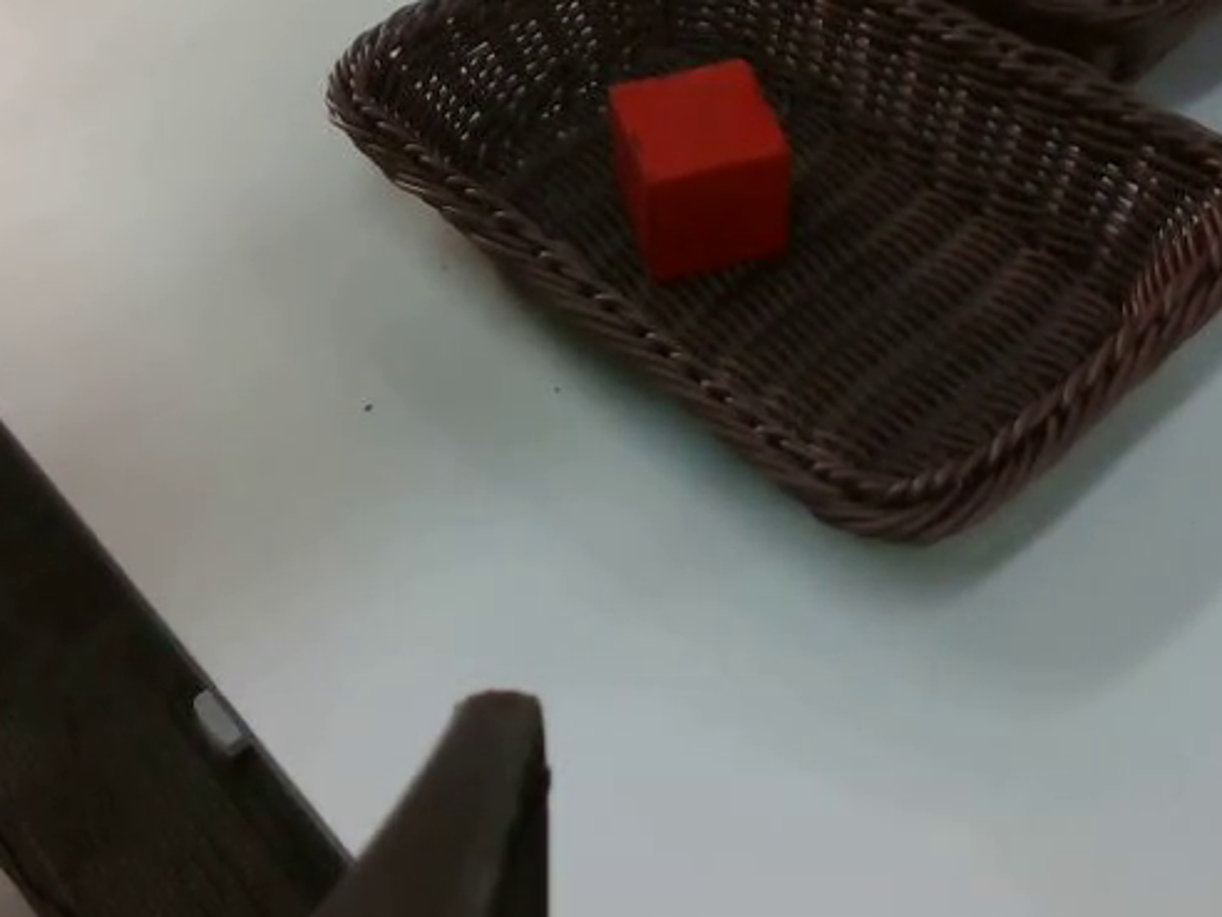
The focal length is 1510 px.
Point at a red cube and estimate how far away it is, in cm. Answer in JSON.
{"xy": [699, 140], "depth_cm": 50.2}
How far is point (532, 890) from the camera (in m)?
0.09
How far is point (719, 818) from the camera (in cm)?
41.4
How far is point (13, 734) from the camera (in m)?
1.31
